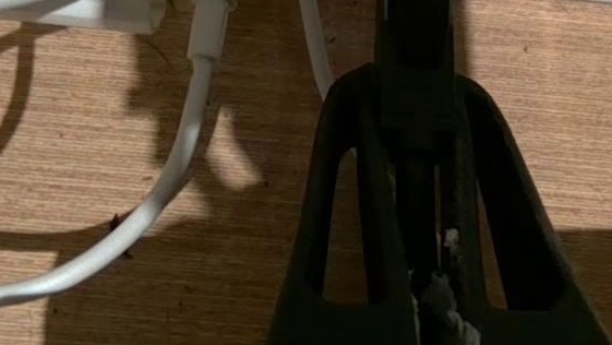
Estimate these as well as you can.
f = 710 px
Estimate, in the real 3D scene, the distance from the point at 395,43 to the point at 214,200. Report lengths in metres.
0.045 m
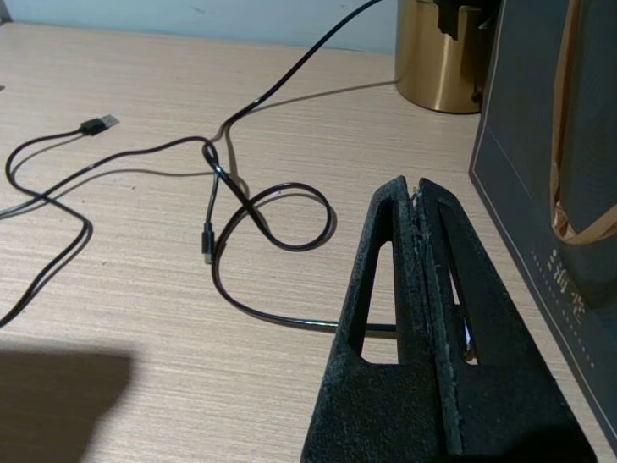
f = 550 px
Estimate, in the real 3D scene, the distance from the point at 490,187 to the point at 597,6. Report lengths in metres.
0.187 m
